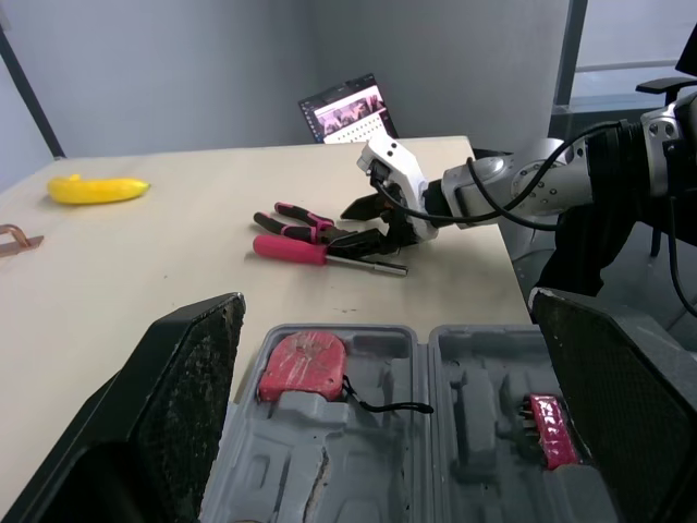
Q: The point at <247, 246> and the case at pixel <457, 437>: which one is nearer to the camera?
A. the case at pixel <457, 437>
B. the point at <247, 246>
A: A
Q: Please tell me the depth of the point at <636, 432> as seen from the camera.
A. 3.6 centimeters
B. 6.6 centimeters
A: B
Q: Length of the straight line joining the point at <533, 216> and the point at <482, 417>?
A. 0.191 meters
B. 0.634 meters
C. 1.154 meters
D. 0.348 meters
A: A
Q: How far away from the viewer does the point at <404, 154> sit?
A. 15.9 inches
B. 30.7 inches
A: A
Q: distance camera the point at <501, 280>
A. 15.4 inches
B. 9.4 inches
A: A
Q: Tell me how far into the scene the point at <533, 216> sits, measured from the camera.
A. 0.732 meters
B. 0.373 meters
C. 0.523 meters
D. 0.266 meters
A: B
